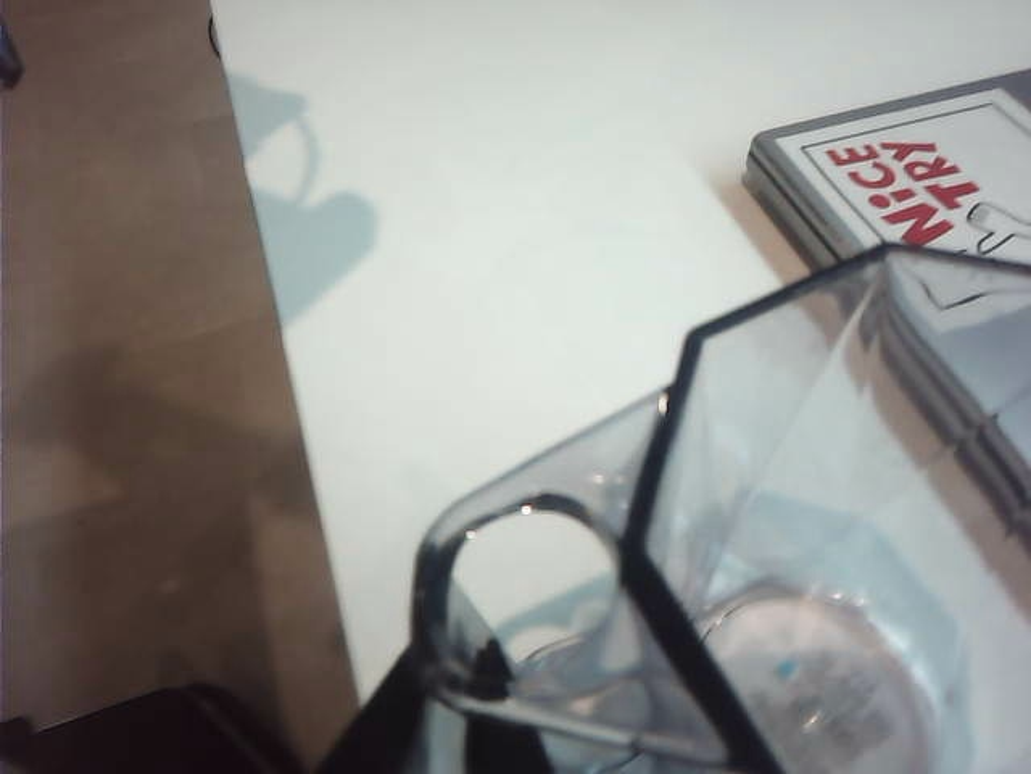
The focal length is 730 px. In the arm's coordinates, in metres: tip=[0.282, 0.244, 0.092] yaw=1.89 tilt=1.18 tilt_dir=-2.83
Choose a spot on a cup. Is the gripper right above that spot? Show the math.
Cup: pixel (774, 534)
Going straight down, the gripper lands at: (475, 768)
Error right in the picture ≈ 0.073 m
Error up in the picture ≈ 0.055 m
Picture right, in the arm's axes = (cos(yaw), sin(yaw)) = (cos(1.89), sin(1.89)) = (-0.314, 0.949)
Picture up, in the arm's axes = (-sin(yaw), cos(yaw)) = (-0.949, -0.314)
Move = error right · picture right + error up · picture up = 0.073 · (-0.314, 0.949) + 0.055 · (-0.949, -0.314) = (-0.075, 0.052) m
New position = tip + move = (0.282, 0.244) + (-0.075, 0.052) = (0.207, 0.296) m
Distance to move = √((-0.075)² + 0.052²) = 0.091 m
Lined up (within 0.02 m)? 0.091 ≥ 0.02, so no
